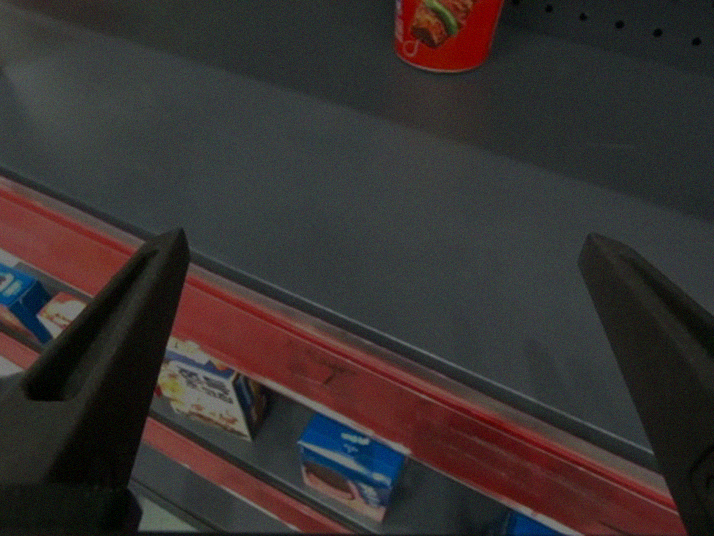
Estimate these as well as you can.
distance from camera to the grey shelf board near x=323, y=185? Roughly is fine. 0.28m
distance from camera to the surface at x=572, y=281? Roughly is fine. 0.25m
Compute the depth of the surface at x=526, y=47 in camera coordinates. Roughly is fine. 0.37m
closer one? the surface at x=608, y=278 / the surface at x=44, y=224 the surface at x=608, y=278
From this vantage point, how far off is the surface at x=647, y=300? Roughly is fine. 0.10m
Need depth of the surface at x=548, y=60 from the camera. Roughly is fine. 0.36m
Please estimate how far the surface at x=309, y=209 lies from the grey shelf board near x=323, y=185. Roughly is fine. 0.02m
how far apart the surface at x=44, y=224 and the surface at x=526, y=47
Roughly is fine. 0.33m
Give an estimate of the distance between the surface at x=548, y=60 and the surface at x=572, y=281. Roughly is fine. 0.19m
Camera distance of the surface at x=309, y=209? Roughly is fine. 0.27m
